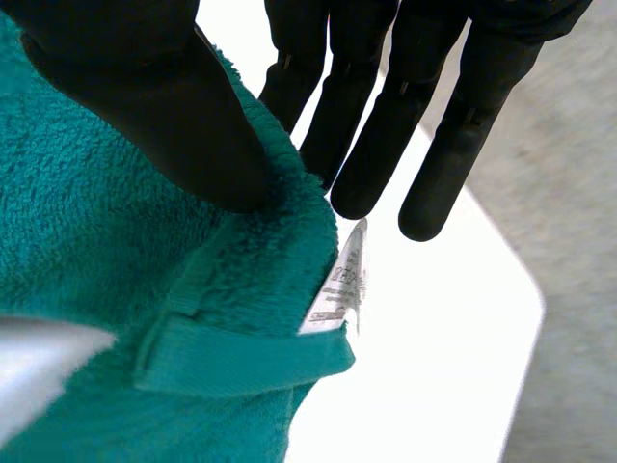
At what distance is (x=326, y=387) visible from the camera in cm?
32.2

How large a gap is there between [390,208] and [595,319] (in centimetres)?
43.1

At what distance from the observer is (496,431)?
1.373ft

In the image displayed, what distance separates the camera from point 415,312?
0.432m

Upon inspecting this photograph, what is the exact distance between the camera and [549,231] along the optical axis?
0.624 meters

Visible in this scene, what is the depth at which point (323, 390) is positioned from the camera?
31.9 centimetres

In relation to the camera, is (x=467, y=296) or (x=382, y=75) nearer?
(x=467, y=296)

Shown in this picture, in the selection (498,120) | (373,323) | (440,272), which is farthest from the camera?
(498,120)

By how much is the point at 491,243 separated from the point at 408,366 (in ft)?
1.121

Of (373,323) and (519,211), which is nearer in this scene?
(373,323)

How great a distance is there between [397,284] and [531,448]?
2.135 ft

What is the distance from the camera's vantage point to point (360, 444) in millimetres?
315

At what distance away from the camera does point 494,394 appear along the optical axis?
0.447 meters

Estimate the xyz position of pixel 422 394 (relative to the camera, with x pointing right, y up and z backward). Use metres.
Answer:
(0.118, -0.168, -0.380)

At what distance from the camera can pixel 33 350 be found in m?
0.220

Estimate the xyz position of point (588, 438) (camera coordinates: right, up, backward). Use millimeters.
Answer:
(532, -394, -707)

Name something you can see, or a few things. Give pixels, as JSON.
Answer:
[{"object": "white care label", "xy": [341, 281]}]

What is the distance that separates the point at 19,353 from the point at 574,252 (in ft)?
2.362
